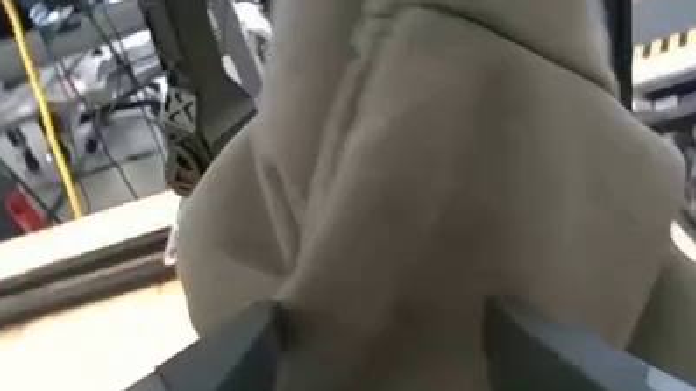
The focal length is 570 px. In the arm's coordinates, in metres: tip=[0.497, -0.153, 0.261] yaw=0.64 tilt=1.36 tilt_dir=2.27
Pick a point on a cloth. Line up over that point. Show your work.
Cloth: pixel (444, 176)
Where the gripper would land: (404, 363)
Offset right in the picture ~ 0.017 m
Offset up in the picture ~ 0.020 m
Picture right, in the arm's axes = (cos(yaw), sin(yaw)) = (cos(0.64), sin(0.64)) = (0.802, 0.597)
Picture up, in the arm's axes = (-sin(yaw), cos(yaw)) = (-0.597, 0.802)
Move = offset right * picture right + offset up * picture up = 0.017 * (0.802, 0.597) + 0.020 * (-0.597, 0.802) = (0.002, 0.026) m
Target = tip + move = (0.497, -0.153) + (0.002, 0.026) = (0.499, -0.127) m
Distance to move = sqrt(0.002**2 + 0.026**2) = 0.026 m
Lined up before moving (within 0.02 m)? 0.026 >= 0.02, so no
